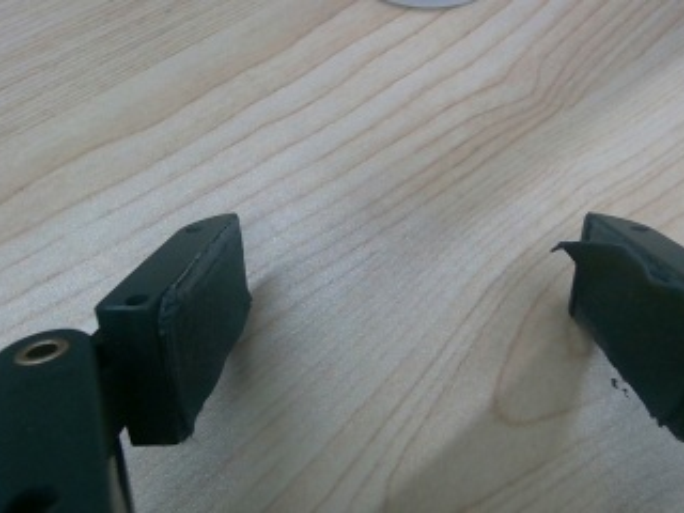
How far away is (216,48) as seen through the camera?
0.14 m

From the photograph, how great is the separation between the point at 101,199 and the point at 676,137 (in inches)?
6.09

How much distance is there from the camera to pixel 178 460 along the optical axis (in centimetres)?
9.8

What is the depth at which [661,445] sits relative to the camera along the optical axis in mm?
91

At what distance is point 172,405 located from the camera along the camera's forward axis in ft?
0.22

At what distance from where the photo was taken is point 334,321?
107 mm

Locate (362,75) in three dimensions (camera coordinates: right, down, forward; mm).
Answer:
(6, -52, 135)

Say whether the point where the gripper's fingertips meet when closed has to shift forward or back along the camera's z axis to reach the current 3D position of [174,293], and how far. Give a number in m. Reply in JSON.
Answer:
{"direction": "back", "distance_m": 0.042}

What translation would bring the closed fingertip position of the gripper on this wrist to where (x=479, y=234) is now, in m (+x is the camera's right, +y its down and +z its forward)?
(0.015, -0.008, 0.002)

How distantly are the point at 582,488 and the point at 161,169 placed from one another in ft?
0.41

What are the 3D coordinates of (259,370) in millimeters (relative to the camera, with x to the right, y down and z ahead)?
(-18, 25, 104)

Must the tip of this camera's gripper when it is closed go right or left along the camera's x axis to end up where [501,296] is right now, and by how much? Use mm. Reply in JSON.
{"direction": "right", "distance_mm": 19}

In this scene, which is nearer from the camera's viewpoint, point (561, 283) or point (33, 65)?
point (561, 283)

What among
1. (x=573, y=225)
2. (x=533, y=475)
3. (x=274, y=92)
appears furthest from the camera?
(x=274, y=92)

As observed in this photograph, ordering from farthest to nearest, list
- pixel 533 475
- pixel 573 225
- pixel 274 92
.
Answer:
pixel 274 92
pixel 573 225
pixel 533 475

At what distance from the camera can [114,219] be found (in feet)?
0.40

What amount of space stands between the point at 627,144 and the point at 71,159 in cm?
15.0

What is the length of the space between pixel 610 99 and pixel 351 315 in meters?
0.10

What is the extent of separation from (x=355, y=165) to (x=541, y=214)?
49mm

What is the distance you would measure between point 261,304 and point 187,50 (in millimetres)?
85

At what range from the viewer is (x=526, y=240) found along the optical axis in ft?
0.36

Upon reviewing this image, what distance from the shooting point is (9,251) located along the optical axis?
0.12 m

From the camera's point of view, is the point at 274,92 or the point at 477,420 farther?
the point at 274,92

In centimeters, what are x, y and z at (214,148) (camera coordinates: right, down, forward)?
(-3.4, -2.9, 12.8)

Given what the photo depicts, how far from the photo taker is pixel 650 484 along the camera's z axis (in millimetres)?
88

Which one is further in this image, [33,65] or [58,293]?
[33,65]

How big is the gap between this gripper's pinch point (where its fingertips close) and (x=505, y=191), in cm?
3.1
